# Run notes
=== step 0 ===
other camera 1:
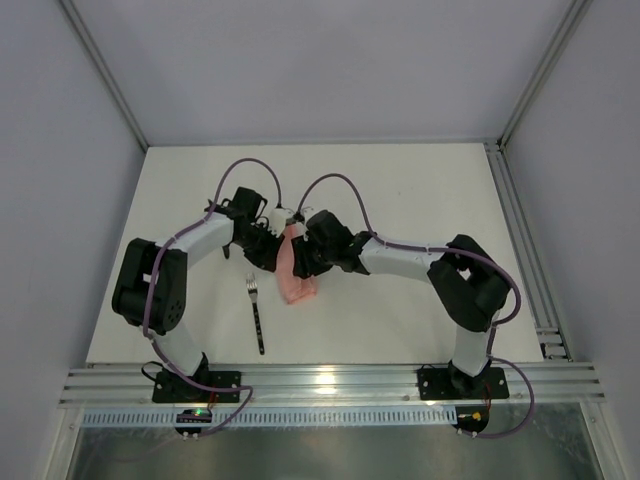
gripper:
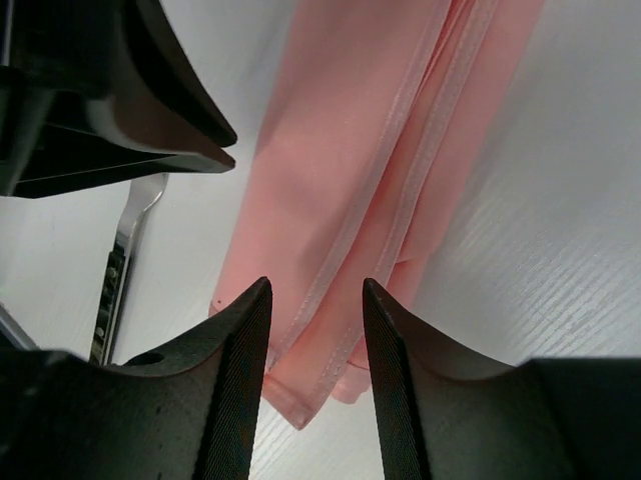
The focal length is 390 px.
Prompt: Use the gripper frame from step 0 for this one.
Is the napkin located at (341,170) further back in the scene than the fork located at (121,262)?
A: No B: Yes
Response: A: No

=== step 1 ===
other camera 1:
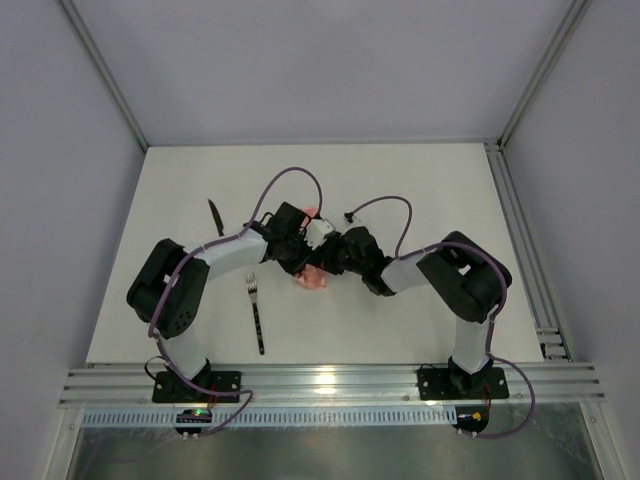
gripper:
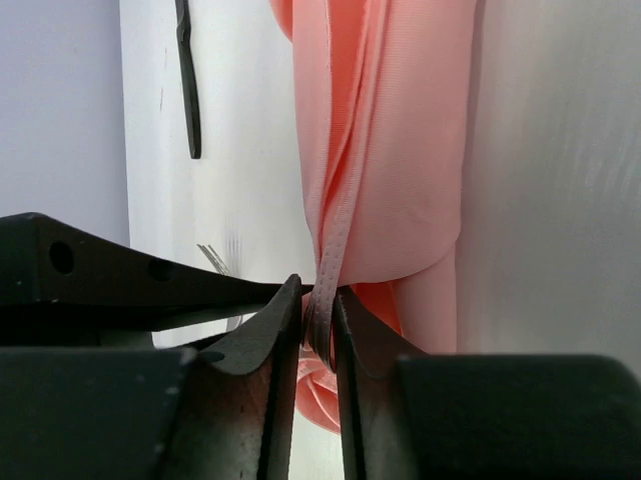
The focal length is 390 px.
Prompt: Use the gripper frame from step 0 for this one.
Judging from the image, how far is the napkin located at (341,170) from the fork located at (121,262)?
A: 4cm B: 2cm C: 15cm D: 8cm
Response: C: 15cm

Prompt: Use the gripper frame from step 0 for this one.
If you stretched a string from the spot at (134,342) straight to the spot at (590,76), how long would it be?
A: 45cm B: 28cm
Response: B: 28cm

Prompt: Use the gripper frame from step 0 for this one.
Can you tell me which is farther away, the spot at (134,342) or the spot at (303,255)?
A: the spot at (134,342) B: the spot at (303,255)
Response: A: the spot at (134,342)

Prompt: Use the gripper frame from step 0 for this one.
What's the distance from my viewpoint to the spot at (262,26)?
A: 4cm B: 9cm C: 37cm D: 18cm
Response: D: 18cm

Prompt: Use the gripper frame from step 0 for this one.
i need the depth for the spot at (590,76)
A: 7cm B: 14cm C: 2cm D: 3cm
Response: B: 14cm

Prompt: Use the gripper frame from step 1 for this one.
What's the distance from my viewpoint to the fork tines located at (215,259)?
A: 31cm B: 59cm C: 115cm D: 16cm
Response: A: 31cm

